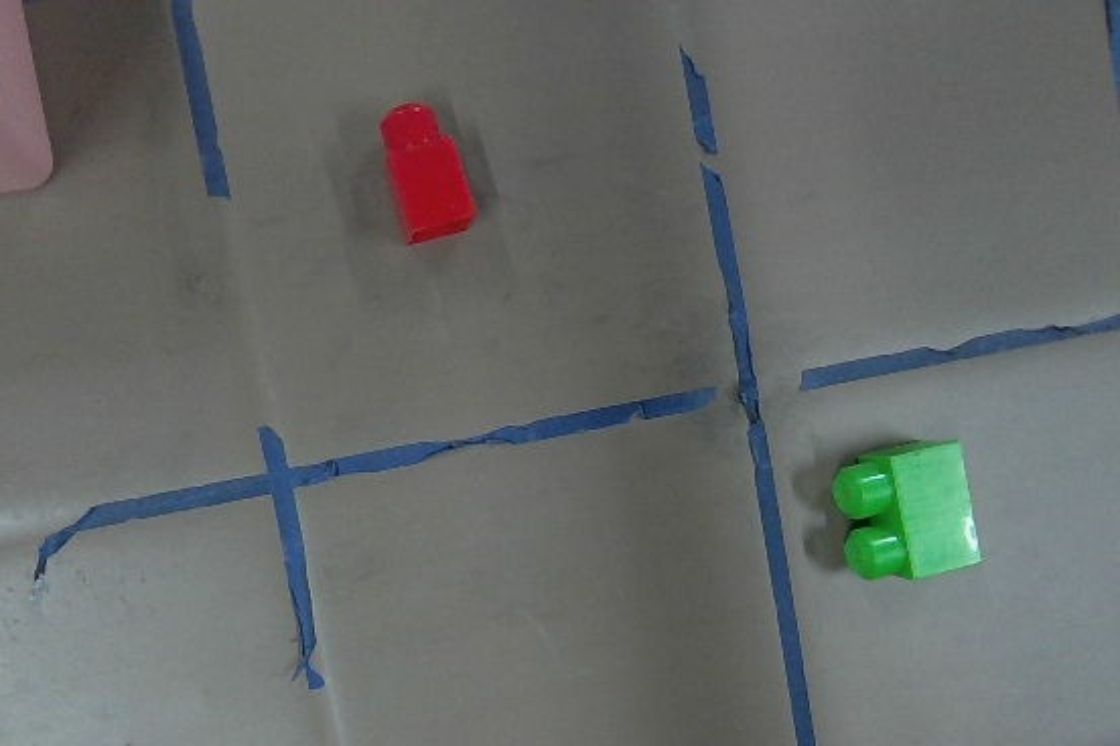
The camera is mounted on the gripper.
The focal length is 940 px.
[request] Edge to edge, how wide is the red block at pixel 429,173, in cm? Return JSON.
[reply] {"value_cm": 3.4}
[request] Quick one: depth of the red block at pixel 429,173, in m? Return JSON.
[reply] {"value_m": 0.421}
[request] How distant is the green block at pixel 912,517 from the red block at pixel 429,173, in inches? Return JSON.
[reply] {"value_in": 11.1}
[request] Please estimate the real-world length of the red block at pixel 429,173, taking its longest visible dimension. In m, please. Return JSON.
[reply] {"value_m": 0.062}
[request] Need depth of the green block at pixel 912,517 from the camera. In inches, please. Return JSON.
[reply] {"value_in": 18.0}
